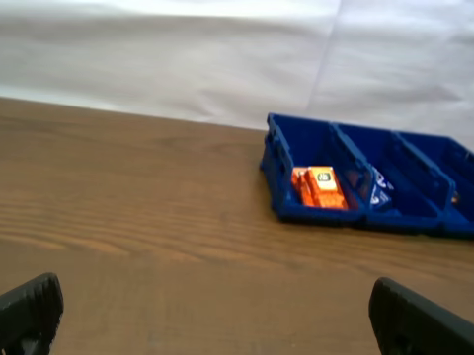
Relative to the jaws, the side-to-side position of the blue tray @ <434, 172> is 25.8 centimeters right.
The blue tray lies at roughly 39.0 centimeters from the camera.
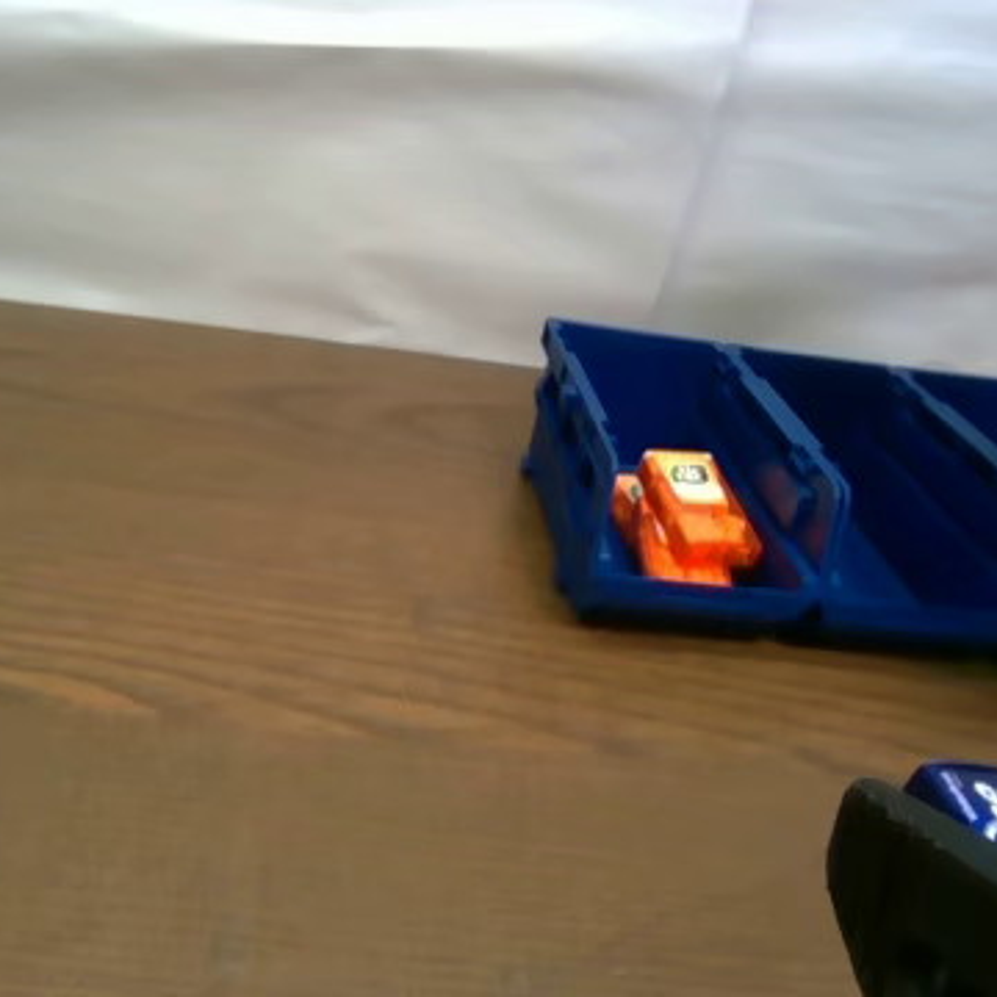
Relative to the jaws, the side-to-side position of the blue tray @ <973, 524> is 25.6 centimeters right.
The orange box @ <690, 499> lies at roughly 40.2 centimeters from the camera.
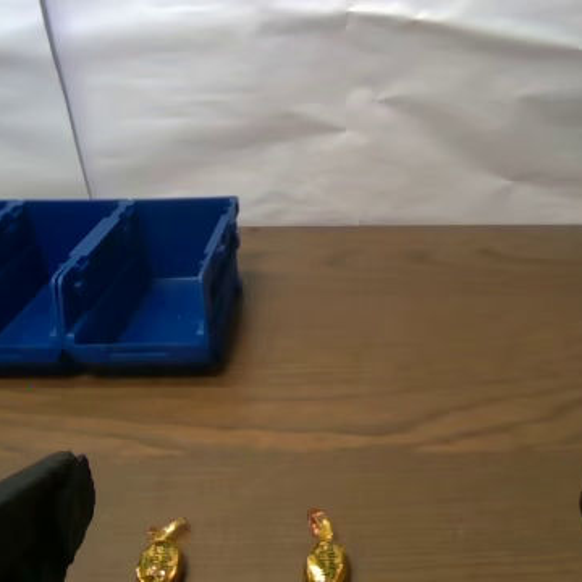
Relative to the jaws, the side-to-side position of the gold-wrapped candy @ <325, 560> is 1.0 centimeters left.
The gold-wrapped candy @ <325, 560> lies at roughly 24.7 centimeters from the camera.
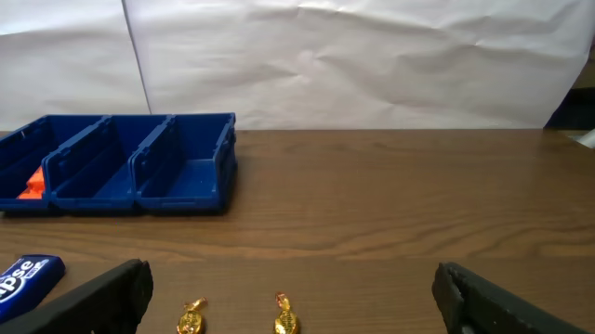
Relative to the jaws, the side-to-side position of the blue candy pack is 24.0 centimeters left.
The blue candy pack lies at roughly 27.3 centimeters from the camera.
